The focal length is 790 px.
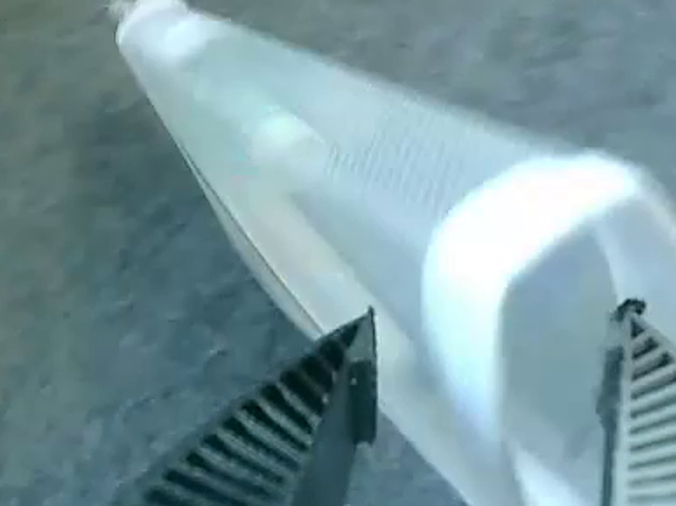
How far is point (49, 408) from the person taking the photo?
33.4 centimetres

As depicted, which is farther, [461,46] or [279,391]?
[461,46]

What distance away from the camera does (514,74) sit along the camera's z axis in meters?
0.32

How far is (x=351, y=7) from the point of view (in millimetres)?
335

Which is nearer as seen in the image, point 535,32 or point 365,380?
point 365,380

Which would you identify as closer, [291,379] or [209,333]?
[291,379]

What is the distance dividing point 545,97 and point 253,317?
14.7 centimetres

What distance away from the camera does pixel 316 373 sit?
116 millimetres

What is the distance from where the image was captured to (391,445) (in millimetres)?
302

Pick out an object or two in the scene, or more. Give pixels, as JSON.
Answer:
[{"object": "pouch", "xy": [365, 165]}]

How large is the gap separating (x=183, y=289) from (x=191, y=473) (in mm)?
241

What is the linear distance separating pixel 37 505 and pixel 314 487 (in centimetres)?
26.4

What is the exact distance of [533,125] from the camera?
12.19 inches

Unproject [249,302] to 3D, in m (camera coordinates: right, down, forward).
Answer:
(-0.035, 0.020, 0.323)

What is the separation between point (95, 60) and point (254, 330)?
0.14m

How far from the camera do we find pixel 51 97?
35.9 centimetres

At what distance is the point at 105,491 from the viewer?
323mm

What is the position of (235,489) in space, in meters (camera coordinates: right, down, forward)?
(-0.011, 0.027, 0.092)
